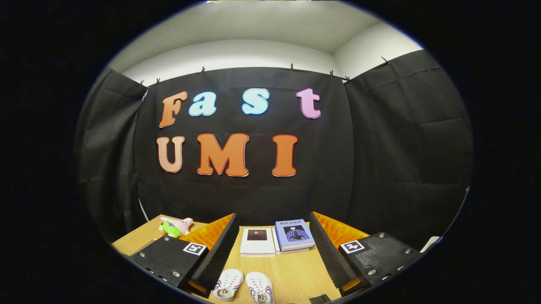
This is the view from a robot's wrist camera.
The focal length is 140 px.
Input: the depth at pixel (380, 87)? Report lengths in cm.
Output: Looks like 63.9 centimeters.
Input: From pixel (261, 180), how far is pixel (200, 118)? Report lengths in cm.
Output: About 65.3 centimeters.
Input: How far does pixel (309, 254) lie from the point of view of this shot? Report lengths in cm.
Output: About 45.0 centimeters from the camera.
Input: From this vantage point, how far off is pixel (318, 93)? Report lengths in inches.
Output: Estimated at 37.4 inches.
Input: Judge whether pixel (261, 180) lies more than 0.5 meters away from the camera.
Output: Yes.
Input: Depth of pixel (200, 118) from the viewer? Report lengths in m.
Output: Roughly 0.846 meters.
